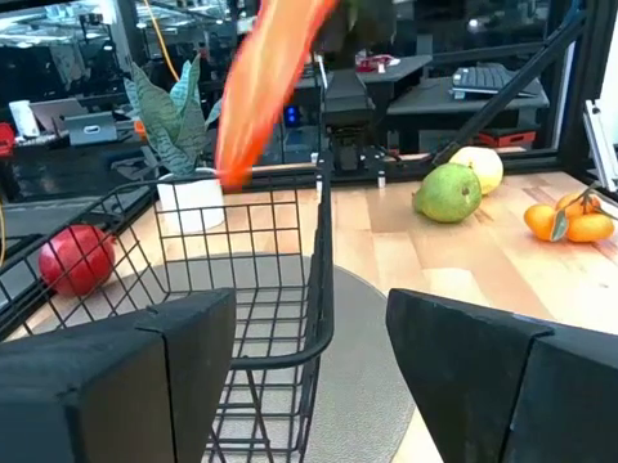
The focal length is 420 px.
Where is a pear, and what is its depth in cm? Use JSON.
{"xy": [448, 194], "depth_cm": 54.1}
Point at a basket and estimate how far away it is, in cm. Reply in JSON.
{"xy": [263, 255], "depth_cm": 51.2}
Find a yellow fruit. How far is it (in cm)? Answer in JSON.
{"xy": [591, 226], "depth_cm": 45.5}
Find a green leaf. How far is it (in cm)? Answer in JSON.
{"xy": [560, 224], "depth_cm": 46.3}
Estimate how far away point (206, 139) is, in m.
0.641
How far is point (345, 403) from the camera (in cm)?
29.9
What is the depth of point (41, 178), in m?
3.188
